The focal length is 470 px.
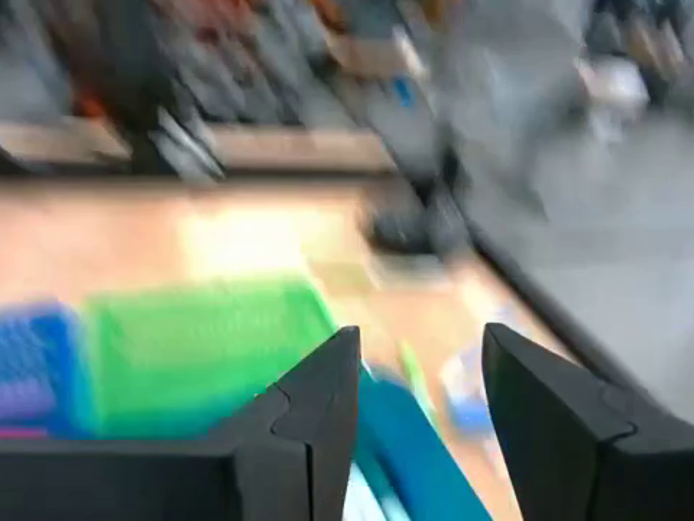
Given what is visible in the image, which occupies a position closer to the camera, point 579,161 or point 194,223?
point 194,223

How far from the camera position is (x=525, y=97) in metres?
0.403

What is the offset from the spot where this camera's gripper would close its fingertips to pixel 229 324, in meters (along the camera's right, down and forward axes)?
(-0.099, 0.026, 0.226)

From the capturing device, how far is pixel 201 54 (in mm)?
1960

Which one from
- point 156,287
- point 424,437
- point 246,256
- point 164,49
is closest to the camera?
point 424,437

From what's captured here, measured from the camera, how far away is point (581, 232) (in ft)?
8.598

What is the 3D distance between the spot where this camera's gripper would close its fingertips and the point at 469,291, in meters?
0.392

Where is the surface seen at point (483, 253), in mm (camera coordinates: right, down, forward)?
(159, -7, 536)

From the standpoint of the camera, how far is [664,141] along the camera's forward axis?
12.152 feet

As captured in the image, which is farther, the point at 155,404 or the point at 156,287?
the point at 156,287

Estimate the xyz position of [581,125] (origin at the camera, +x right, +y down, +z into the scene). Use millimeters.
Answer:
(1956, -1123, 3780)

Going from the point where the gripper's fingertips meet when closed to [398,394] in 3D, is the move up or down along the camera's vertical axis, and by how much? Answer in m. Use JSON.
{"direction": "down", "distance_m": 0.059}

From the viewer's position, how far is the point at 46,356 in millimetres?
295

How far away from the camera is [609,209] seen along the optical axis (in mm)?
2973

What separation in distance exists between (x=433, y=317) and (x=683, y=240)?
3.029 metres

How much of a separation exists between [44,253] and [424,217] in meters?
0.385

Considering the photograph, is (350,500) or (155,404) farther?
(155,404)

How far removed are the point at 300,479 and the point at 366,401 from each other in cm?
23.8

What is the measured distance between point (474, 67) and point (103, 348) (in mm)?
360

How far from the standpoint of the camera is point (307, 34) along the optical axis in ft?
6.644

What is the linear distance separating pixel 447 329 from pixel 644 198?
349.1 cm

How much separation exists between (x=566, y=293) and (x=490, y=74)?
6.267 ft

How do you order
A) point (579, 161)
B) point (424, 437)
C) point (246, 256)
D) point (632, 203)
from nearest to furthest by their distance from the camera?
point (424, 437), point (246, 256), point (632, 203), point (579, 161)

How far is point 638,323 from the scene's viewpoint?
6.380 feet

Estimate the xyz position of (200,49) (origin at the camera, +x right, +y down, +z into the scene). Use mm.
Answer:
(-594, -859, 1948)

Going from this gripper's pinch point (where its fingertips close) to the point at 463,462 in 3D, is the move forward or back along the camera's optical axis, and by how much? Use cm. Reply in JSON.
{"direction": "forward", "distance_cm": 20.4}

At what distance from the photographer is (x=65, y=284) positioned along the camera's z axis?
1.340 feet
